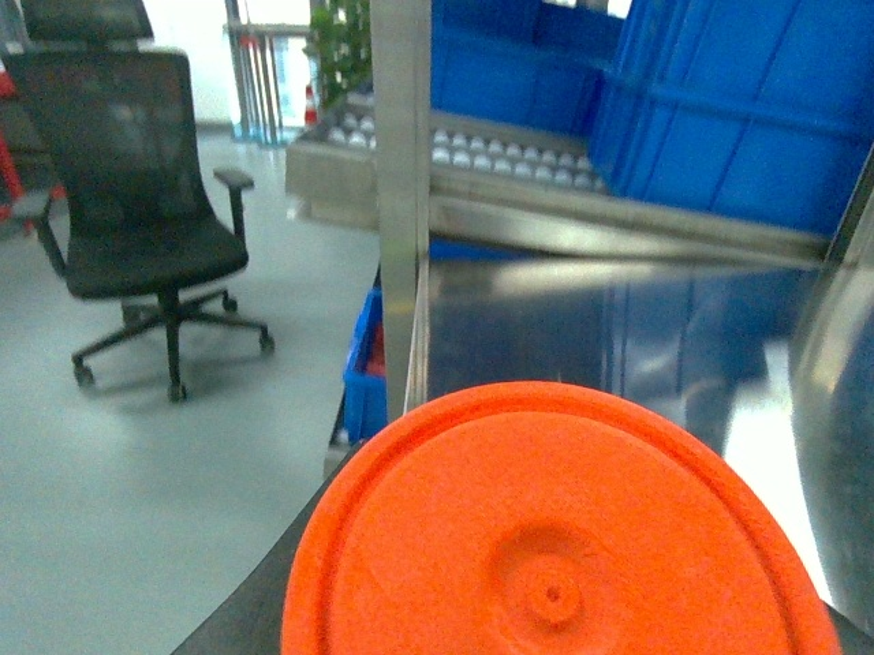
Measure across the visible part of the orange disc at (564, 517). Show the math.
Physical size ≈ 5.7 cm
Edge pixels: (310, 517), (773, 517)
Apparent size = 773 - 310 = 463 px
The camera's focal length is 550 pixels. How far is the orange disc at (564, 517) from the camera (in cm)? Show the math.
Depth = focal length * physical size / apparent size = 550 * 5.7 / 463 = 6.8 cm
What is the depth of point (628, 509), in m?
0.069
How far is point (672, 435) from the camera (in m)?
0.071
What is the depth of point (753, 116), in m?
0.735
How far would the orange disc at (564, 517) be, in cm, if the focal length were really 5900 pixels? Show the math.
Depth = focal length * physical size / apparent size = 5900 * 5.7 / 463 = 72.6 cm
